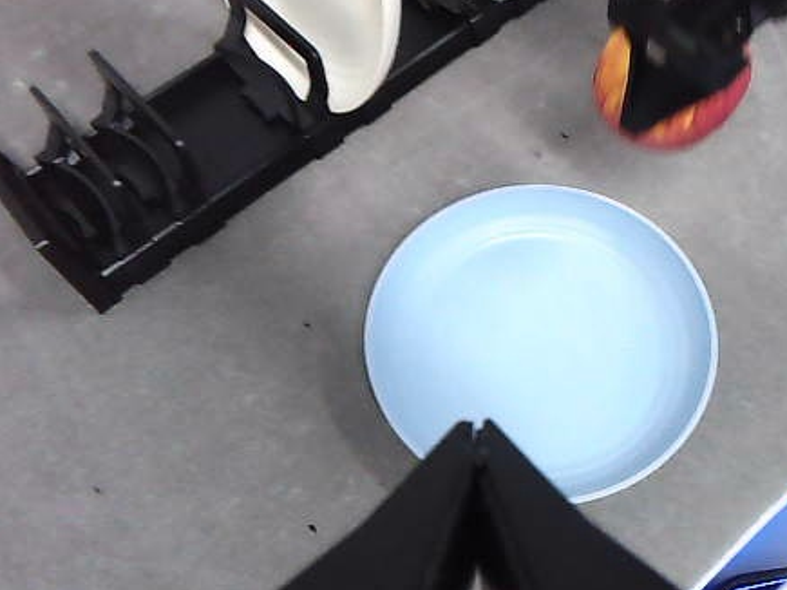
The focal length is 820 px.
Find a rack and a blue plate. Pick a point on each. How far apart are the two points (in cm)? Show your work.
Rack: pixel (158, 189), depth ≈ 53.3 cm
Blue plate: pixel (540, 312), depth ≈ 49.7 cm
Offset across the image ≈ 25.7 cm
Depth offset = 53.3 - 49.7 = 3.6 cm
Distance = √(offset across the image² + depth offset²) = √(25.7² + 3.6²) = 26.0 cm
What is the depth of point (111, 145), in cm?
55.3
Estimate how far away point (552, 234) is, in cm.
52.1
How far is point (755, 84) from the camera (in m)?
0.578
